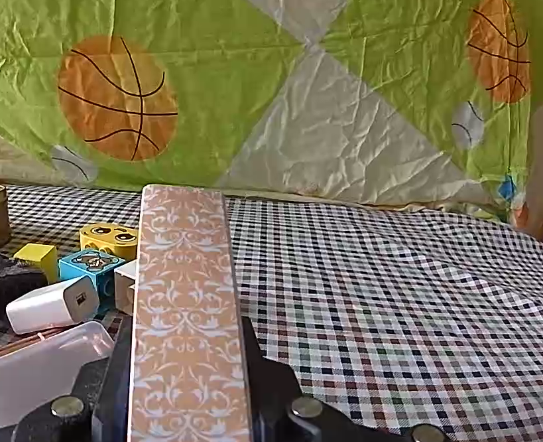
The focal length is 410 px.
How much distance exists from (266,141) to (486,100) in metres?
0.338

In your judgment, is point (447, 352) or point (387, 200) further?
point (387, 200)

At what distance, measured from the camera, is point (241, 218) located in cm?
47.0

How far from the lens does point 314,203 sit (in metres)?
0.544

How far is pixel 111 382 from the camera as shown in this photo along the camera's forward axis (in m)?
0.079

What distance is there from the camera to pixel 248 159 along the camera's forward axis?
51.1cm

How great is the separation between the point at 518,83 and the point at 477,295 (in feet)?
1.215

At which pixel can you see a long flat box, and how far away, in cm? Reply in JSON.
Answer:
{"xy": [186, 298], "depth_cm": 9.3}

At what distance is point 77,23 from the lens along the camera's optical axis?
41.6cm

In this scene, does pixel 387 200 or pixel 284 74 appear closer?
pixel 284 74

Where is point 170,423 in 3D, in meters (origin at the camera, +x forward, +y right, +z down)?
(0.071, -0.018, 0.040)

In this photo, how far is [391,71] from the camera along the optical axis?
49.8 cm

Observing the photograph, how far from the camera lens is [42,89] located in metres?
0.434

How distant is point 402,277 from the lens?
14.65 inches

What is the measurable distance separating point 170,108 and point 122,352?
428mm

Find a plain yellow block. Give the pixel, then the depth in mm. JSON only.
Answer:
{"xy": [36, 256], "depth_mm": 256}

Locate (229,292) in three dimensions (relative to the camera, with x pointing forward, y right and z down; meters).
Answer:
(0.096, -0.010, 0.017)

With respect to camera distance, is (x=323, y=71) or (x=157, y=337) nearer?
(x=157, y=337)

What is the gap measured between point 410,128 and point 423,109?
0.112 feet

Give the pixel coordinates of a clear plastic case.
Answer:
(38, 374)
